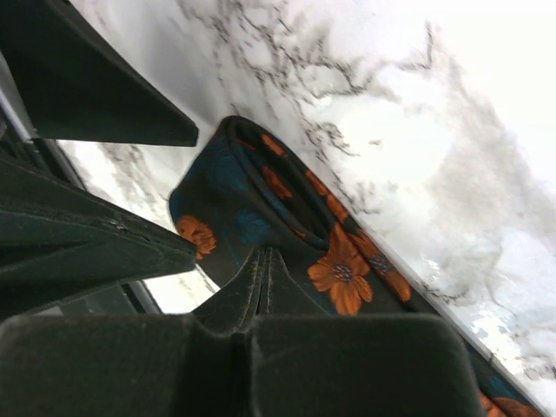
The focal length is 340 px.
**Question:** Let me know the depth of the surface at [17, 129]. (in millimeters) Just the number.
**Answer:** 305

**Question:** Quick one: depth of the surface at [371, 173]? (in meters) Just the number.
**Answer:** 0.157

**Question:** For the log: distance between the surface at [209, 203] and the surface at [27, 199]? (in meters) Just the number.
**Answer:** 0.082

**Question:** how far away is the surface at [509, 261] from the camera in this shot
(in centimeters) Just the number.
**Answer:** 13.8

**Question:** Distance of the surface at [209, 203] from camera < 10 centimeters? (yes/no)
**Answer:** no

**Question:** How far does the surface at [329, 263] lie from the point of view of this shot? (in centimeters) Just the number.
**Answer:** 16.5

